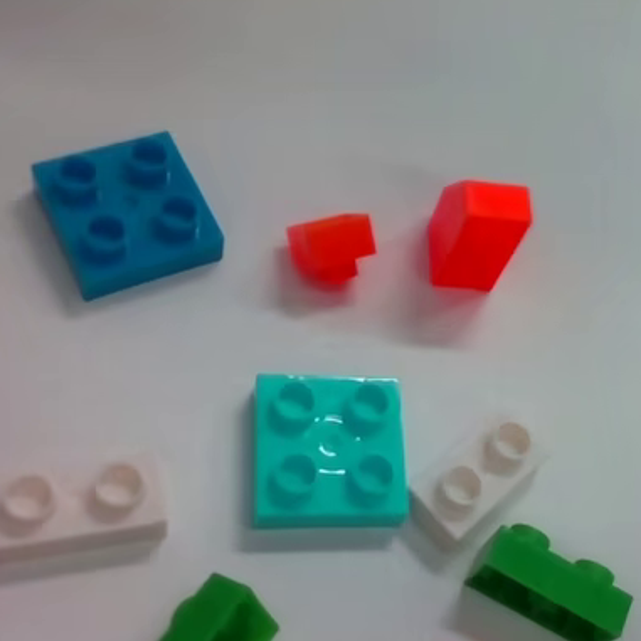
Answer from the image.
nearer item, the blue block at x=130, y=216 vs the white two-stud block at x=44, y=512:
the white two-stud block
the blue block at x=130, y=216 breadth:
32 mm
